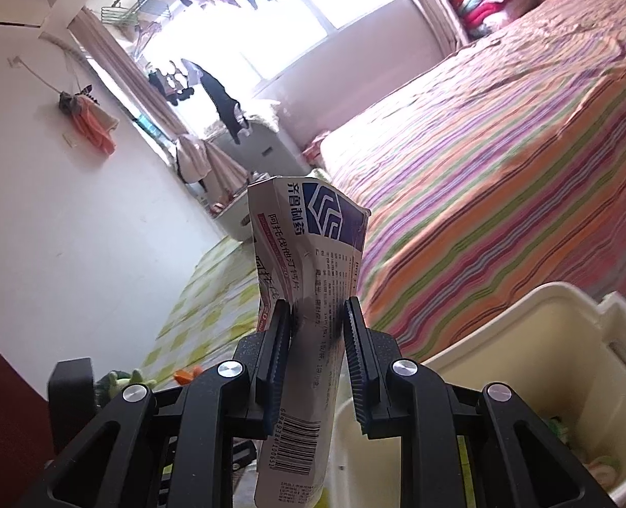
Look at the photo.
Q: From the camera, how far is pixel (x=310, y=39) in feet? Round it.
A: 7 feet
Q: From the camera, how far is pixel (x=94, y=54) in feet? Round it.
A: 4 feet
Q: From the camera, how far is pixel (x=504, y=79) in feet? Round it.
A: 2 feet
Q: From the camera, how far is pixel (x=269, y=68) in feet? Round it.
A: 8 feet
